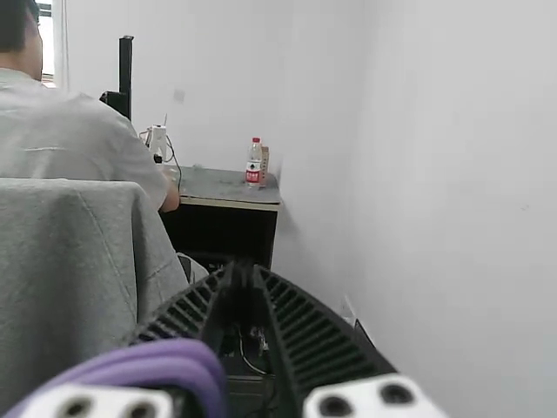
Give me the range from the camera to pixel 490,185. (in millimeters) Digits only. 665
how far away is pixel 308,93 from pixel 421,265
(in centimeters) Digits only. 81.9
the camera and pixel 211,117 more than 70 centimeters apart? yes
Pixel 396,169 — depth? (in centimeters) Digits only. 100.7
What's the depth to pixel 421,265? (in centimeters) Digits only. 87.3
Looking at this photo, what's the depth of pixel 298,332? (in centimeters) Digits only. 10.0
